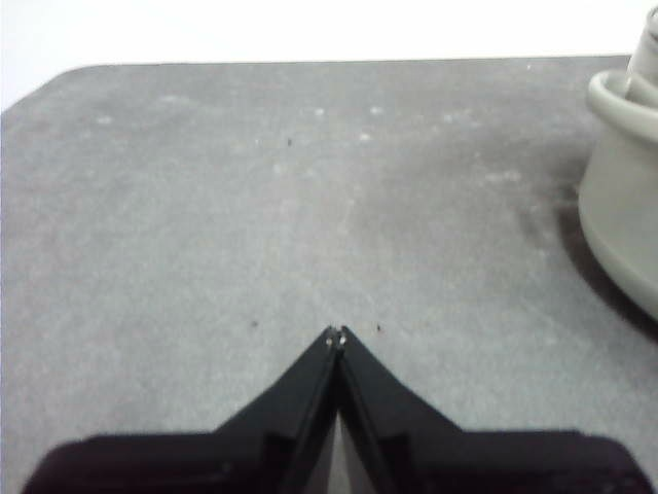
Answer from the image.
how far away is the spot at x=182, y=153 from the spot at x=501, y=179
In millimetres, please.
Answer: 294 millimetres or so.
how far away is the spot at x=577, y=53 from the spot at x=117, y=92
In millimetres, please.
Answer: 635 millimetres or so.
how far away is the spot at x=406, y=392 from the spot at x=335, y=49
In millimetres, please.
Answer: 667 millimetres or so.
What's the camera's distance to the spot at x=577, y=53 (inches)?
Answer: Estimated at 26.7 inches.
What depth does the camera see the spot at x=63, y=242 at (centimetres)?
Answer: The depth is 33.8 centimetres.
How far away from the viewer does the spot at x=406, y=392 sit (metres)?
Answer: About 0.093 metres from the camera.
